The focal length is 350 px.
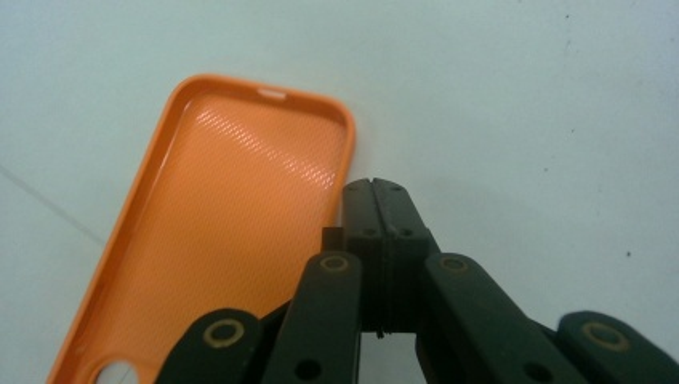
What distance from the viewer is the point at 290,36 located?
149mm

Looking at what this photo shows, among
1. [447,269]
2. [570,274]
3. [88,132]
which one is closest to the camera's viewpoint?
[447,269]

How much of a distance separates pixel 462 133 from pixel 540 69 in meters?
0.04

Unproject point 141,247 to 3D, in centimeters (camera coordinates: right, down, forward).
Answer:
(-7.5, 2.1, 13.2)

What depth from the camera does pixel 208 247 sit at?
0.426ft

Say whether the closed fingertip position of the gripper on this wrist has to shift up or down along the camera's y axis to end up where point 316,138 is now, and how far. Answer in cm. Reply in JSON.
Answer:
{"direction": "up", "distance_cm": 2.7}

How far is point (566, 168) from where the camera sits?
126mm

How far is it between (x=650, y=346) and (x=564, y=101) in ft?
0.35

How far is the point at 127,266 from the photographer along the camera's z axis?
131 millimetres

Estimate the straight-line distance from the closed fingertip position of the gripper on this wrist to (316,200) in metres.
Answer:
0.03

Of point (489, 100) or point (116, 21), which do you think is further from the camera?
point (116, 21)

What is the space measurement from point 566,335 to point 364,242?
3.9 cm

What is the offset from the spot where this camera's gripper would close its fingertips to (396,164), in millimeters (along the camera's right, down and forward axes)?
(13, -17, 19)

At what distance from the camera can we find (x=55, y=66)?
15.6cm

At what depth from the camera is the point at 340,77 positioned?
0.466ft

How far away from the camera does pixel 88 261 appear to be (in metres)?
0.13

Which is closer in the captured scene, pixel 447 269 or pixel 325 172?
pixel 447 269

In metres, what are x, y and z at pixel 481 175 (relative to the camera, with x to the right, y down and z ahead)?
(0.052, -0.006, 0.128)

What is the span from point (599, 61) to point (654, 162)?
0.04 m

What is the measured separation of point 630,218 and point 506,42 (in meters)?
0.08

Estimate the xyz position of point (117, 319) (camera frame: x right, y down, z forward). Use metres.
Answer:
(-0.081, 0.047, 0.126)

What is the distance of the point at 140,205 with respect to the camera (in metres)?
0.14

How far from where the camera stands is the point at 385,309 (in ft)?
0.25

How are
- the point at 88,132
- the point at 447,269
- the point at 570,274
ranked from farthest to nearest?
the point at 88,132 > the point at 570,274 > the point at 447,269

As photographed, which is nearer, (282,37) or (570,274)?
(570,274)

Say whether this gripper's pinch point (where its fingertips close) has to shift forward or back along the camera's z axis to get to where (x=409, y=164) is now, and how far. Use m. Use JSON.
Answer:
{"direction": "forward", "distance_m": 0.019}

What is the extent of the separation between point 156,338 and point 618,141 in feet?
0.60
